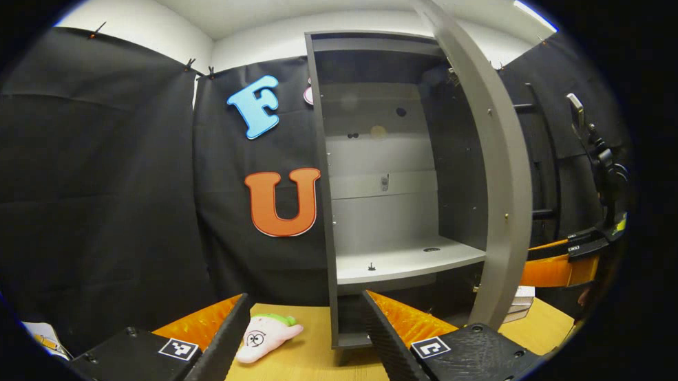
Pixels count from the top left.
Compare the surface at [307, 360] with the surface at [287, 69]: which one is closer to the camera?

surface at [307, 360]

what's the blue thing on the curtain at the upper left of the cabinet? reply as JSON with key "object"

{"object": "letter F"}

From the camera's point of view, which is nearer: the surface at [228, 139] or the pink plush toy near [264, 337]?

pink plush toy near [264, 337]

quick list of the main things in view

open cabinet, plush toy, letters F and U, black curtains, gripper fingers, wooden table

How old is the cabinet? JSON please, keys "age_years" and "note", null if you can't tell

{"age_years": null, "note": "can't tell the cabinet's age from a photo"}

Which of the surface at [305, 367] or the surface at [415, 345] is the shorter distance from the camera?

surface at [415, 345]

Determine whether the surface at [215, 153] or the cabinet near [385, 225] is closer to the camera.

cabinet near [385, 225]

